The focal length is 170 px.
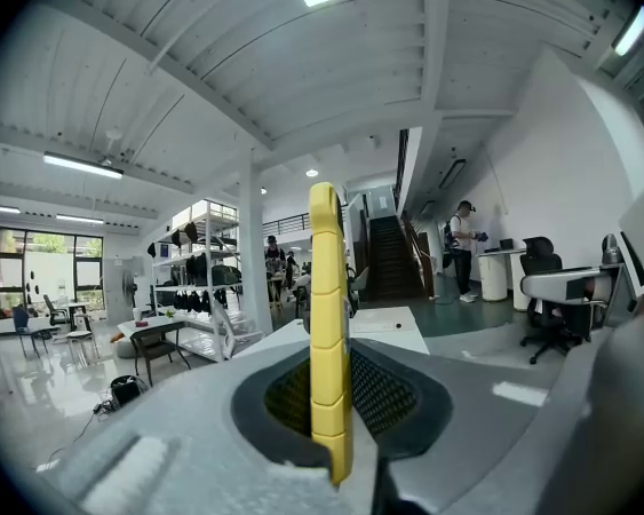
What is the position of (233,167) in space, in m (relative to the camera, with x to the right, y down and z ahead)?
(-1.332, -1.331, 2.265)

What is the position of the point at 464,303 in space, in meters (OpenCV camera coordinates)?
(2.199, 0.739, 2.141)

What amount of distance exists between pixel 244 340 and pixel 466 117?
12.465ft

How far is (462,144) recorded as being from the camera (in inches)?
79.28

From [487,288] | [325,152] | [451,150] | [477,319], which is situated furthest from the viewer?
[325,152]

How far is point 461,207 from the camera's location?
2219 mm

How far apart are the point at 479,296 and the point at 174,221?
8265 millimetres

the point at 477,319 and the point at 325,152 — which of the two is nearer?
the point at 477,319

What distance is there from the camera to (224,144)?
194.4 centimetres

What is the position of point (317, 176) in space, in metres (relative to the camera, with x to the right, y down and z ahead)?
(-0.204, -3.184, 6.416)

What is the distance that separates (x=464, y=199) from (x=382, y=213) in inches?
164.04

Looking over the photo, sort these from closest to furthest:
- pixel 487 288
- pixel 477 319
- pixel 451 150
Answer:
pixel 477 319
pixel 487 288
pixel 451 150

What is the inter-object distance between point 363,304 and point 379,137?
5.48 m

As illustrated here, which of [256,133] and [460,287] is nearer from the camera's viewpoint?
[256,133]

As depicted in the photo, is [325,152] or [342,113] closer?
[342,113]

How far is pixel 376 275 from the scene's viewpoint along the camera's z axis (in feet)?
14.88

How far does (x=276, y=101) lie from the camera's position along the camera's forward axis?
1414 millimetres

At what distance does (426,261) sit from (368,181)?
526.6 centimetres

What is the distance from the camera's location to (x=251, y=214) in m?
2.10

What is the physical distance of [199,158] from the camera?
6.814ft

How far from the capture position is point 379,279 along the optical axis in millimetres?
4388

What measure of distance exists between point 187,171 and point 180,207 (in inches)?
43.44

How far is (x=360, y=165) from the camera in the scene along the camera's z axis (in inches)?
249.90
